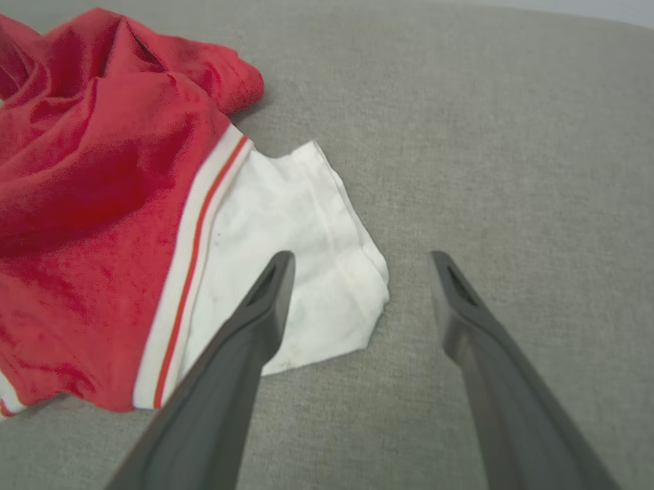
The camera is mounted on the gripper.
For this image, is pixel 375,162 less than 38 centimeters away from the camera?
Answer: yes
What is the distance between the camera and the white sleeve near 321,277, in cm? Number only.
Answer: 17.2
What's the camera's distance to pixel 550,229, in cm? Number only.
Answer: 18.7
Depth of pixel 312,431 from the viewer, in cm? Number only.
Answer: 15.9
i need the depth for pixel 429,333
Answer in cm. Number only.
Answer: 17.0
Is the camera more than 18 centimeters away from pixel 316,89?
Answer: yes
